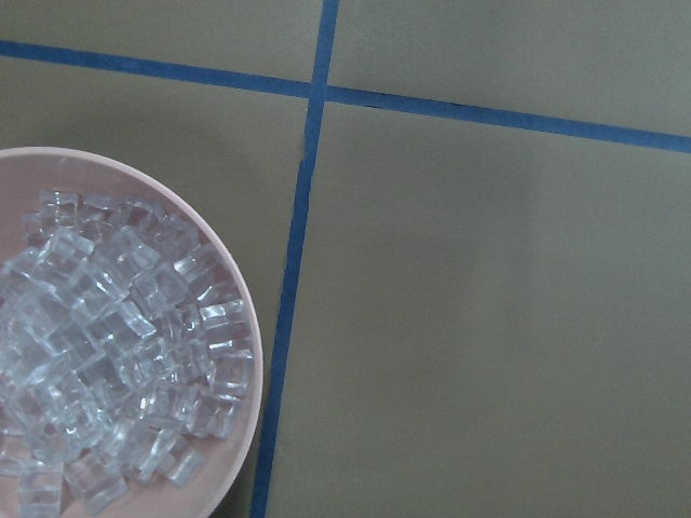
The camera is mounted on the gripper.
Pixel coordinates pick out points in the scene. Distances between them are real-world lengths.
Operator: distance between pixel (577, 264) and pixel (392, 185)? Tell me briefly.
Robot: That's roughly 130 millimeters.
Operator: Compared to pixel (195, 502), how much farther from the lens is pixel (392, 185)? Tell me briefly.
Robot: Something like 73 millimeters.
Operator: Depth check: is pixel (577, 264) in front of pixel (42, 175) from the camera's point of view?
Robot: no
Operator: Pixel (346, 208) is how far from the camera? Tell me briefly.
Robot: The camera is 320 millimeters from pixel (346, 208).
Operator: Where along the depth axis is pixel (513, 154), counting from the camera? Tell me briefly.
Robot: Somewhere near 321 millimeters.
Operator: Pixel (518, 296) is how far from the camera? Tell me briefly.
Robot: It's roughly 322 millimeters from the lens.
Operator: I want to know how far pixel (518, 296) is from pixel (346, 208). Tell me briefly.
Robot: They're about 125 millimeters apart.
